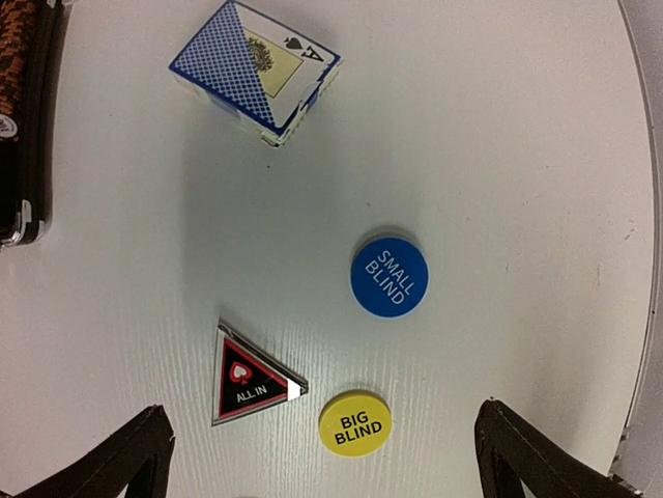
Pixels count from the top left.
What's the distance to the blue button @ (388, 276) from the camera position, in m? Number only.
0.219
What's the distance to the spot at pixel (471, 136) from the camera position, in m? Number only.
0.227
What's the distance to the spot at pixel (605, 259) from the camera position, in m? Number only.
0.240
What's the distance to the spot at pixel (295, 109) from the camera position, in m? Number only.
0.197
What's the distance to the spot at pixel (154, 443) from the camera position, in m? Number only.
0.083
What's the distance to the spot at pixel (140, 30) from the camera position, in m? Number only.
0.207
